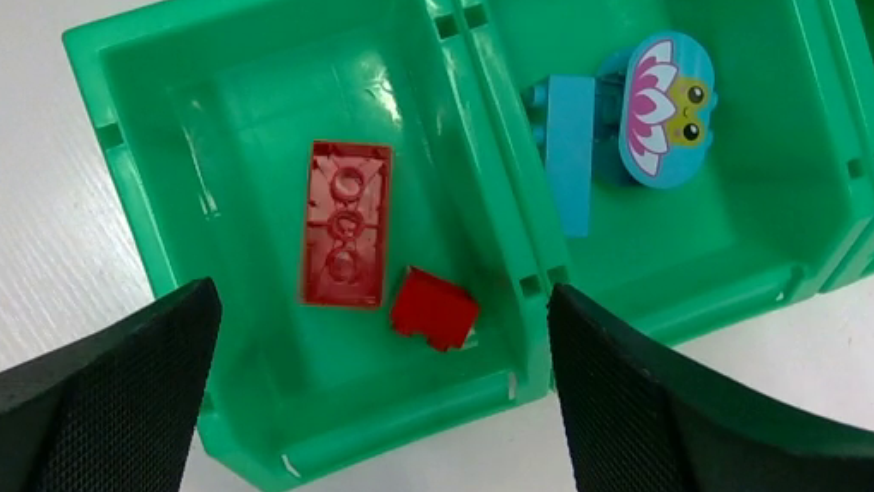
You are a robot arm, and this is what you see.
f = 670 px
### Suppose the planner mirrors the frame horizontally. Which side, left or right, holds the green tray at (x=213, y=86)?
right

### Which of the image's two halves, left or right, should you print if you want the part of the green tray at (x=213, y=86) out of the print?
right

